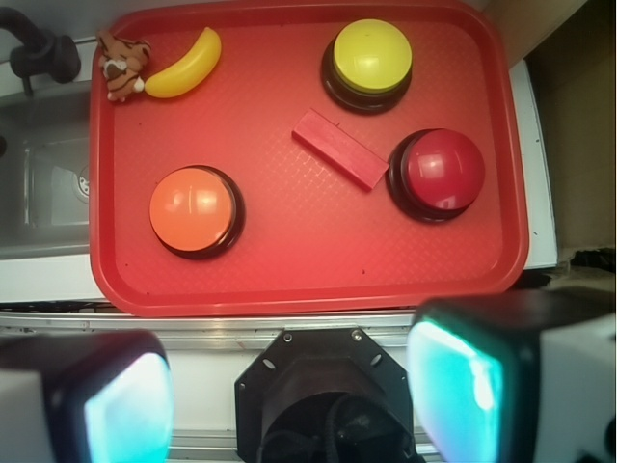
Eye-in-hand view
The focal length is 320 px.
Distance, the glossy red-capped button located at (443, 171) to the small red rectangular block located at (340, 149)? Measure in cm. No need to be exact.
9 cm
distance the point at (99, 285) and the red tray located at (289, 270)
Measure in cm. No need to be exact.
18 cm
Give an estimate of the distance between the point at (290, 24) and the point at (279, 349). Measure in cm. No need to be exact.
31 cm
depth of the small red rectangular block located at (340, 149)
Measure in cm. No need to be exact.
29 cm
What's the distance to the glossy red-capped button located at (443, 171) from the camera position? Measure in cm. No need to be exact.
27 cm
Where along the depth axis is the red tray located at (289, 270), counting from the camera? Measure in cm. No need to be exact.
30 cm
